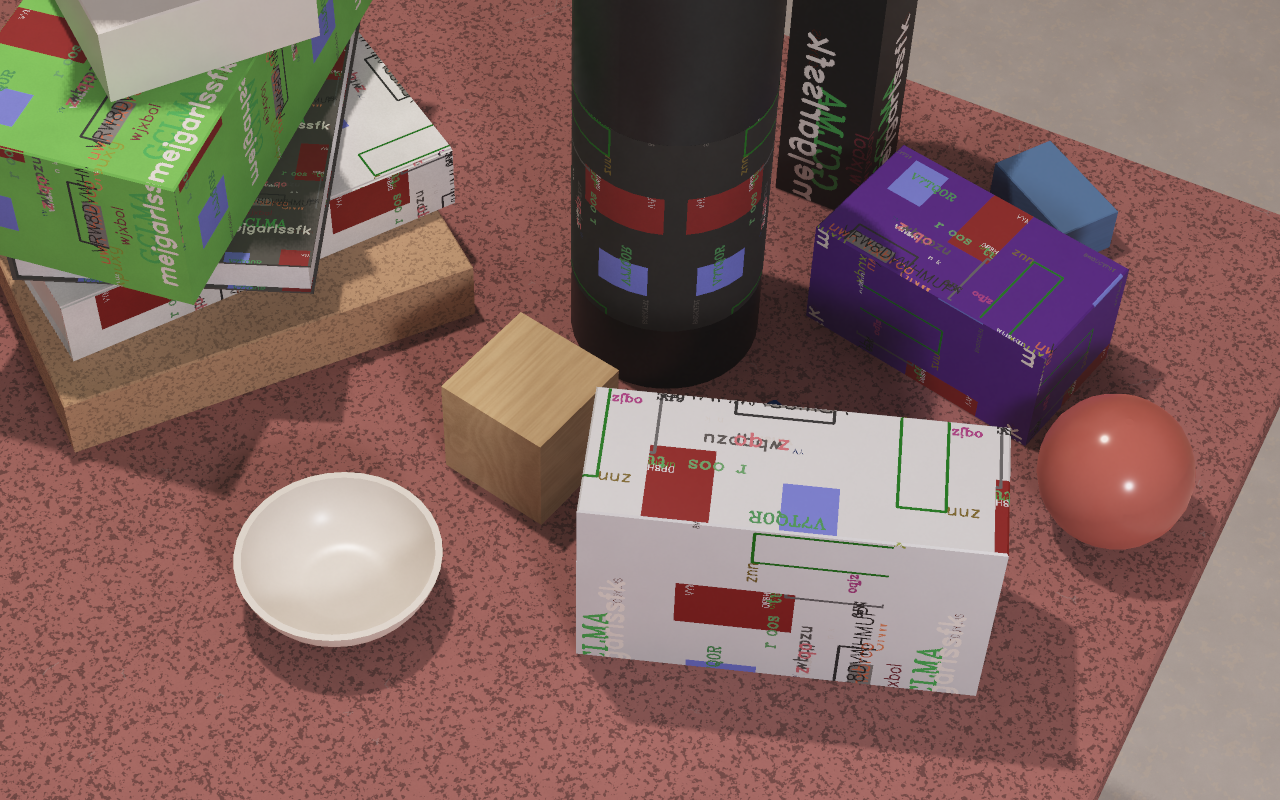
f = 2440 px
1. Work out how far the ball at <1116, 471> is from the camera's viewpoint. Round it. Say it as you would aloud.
One hundred two centimetres.
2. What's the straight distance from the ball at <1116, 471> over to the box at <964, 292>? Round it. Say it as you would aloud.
Eleven centimetres.
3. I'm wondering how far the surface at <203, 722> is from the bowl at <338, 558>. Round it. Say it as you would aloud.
Nine centimetres.
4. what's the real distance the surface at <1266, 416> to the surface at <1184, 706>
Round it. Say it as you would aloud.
Eighty-three centimetres.
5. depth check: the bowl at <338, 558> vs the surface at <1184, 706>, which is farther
The surface at <1184, 706>.
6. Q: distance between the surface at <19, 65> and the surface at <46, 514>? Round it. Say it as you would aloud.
Twenty centimetres.
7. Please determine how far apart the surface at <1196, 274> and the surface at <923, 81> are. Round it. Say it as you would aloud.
One hundred twenty-one centimetres.
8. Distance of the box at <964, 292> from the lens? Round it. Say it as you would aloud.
One hundred eight centimetres.
